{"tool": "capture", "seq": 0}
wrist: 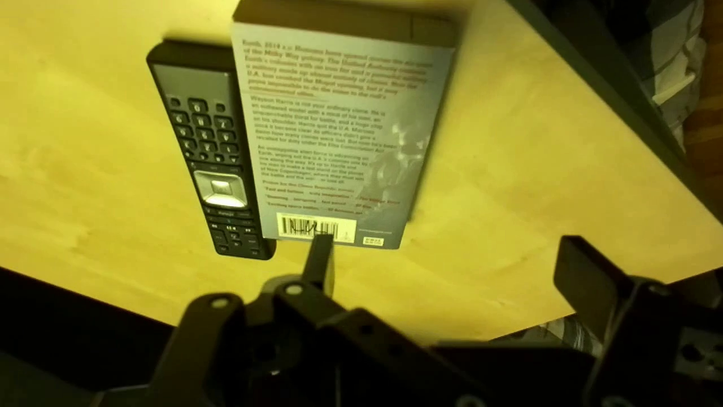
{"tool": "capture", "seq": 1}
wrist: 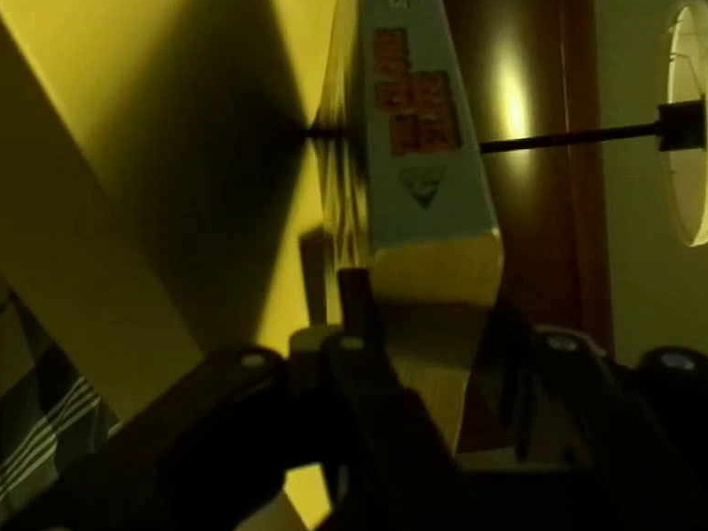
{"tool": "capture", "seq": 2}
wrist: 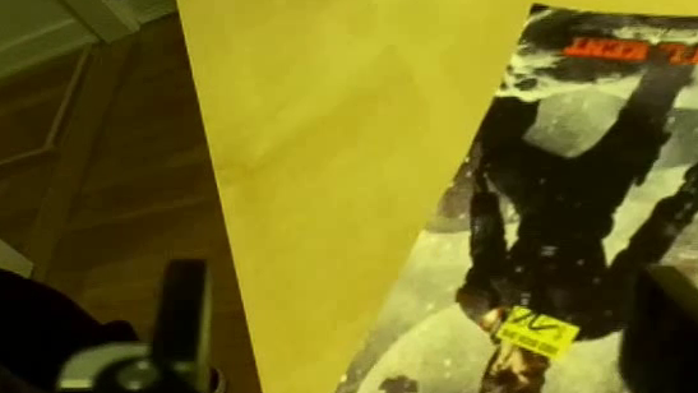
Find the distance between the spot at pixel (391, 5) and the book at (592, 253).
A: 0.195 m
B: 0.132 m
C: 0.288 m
A
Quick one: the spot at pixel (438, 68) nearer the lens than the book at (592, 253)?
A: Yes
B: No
B
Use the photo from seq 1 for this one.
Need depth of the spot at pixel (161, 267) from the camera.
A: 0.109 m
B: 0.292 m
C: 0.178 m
C
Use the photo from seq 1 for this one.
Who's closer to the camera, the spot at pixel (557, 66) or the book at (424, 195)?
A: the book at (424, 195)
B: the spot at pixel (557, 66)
A
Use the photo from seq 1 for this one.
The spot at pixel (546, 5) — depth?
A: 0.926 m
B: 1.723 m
B
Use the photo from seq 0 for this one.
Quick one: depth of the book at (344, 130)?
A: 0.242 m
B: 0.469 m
A
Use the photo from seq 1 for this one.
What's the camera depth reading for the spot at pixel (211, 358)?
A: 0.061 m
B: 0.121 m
B
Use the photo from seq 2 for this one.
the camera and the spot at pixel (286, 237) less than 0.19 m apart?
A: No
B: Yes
A
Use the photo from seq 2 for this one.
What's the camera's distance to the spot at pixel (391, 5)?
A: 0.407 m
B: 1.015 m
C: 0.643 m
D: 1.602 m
A
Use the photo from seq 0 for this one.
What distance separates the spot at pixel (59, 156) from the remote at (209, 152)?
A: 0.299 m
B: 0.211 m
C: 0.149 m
C
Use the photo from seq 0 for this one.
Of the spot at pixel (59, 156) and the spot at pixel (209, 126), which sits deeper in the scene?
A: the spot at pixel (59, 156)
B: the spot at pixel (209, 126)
A
